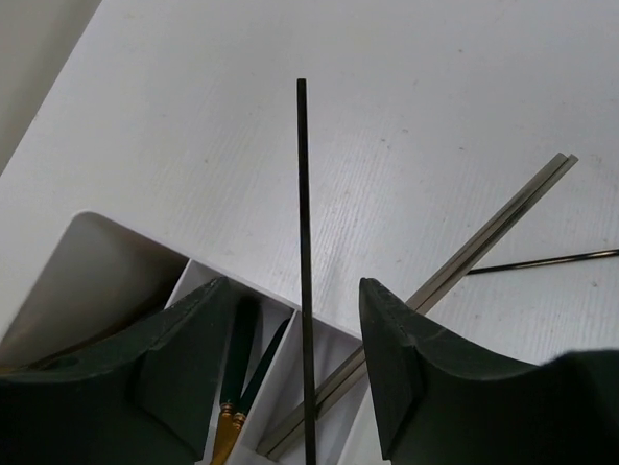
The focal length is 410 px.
Would the dark chopstick at <303, 248> be more than 5 inches from the camera in this shot? Reply YES or NO.
=> YES
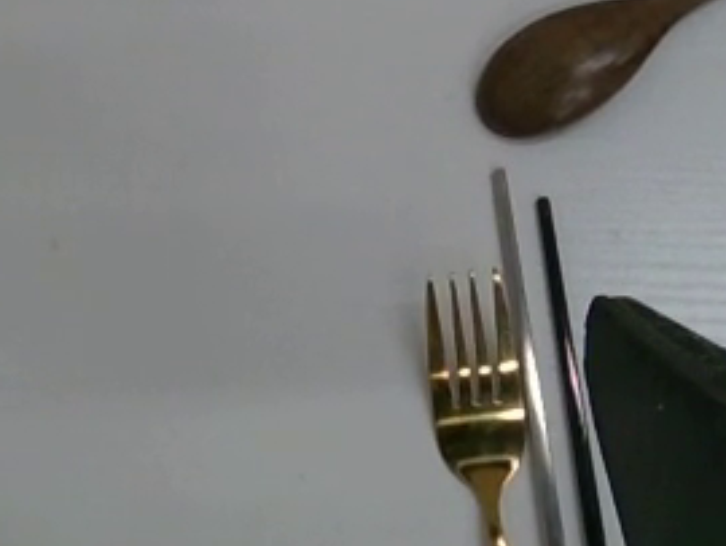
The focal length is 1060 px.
Would the gold fork at <474, 396> be more than 5 inches from the camera in this shot? Reply YES or NO.
=> YES
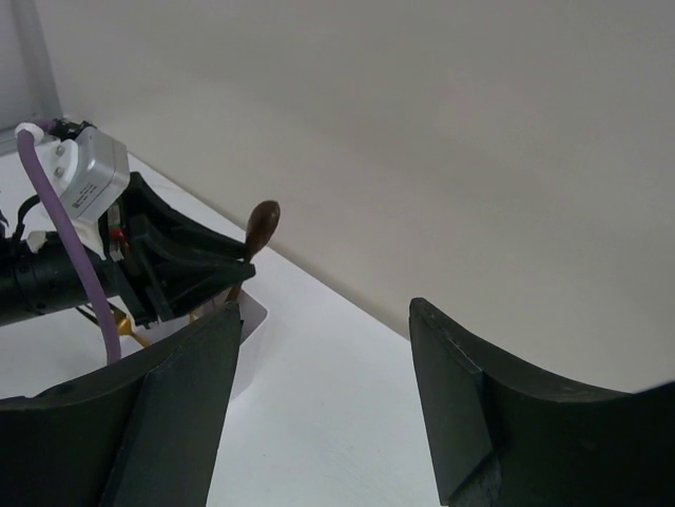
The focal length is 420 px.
Would pixel <46, 99> be more than 20 inches from the camera in this shot? Reply YES or NO.
=> YES
